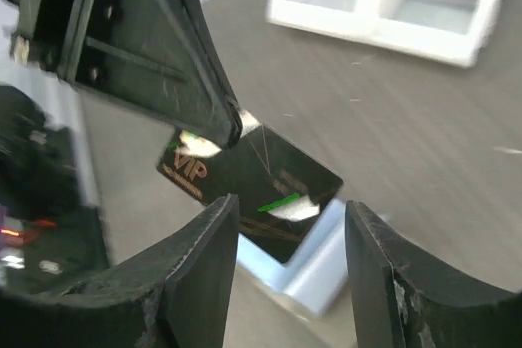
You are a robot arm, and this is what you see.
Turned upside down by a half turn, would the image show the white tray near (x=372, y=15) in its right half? No.
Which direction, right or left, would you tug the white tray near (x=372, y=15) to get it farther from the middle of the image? Right.
